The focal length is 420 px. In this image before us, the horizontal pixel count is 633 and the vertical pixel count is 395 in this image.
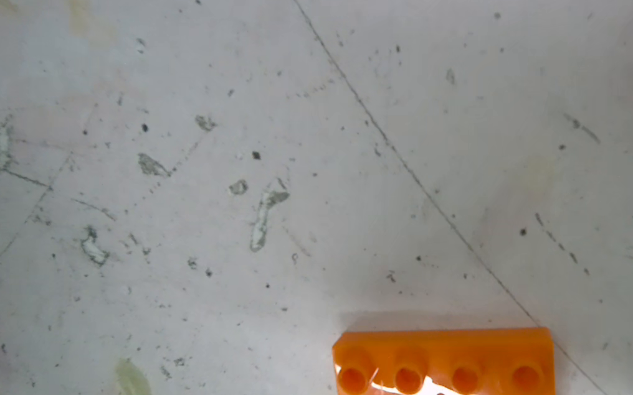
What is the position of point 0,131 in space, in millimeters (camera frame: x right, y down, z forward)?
(-104, -19, 179)

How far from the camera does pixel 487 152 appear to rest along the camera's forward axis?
10.9 centimetres

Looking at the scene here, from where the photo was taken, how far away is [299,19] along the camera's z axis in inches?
5.06

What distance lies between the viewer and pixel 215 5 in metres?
0.14

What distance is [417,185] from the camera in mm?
118

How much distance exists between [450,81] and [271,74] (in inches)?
2.07

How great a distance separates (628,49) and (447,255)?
0.07 meters

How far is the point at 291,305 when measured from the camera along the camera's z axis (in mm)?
139

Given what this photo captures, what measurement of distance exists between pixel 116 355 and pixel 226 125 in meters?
0.09

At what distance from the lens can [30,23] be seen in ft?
0.55

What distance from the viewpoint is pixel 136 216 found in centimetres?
16.0

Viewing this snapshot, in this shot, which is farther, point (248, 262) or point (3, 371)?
point (3, 371)

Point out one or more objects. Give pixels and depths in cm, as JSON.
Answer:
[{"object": "counter", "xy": [219, 135], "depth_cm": 14.3}, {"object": "long orange brick", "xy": [446, 390], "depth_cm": 10.9}]

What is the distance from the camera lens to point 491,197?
0.359ft

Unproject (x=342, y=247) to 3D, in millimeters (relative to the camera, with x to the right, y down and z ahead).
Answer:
(9, 15, 130)

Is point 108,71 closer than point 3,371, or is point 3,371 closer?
point 108,71

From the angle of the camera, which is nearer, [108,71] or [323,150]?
[323,150]

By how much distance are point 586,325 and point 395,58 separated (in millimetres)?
88
